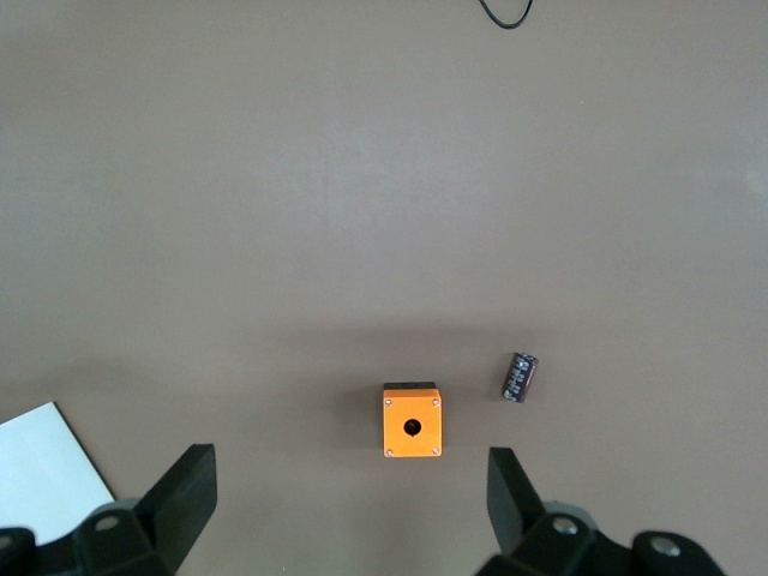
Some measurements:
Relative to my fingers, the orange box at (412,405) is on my right.
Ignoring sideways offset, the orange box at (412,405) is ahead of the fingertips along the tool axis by 15.9 in.
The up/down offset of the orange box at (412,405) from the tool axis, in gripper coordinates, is 5.2 in down.
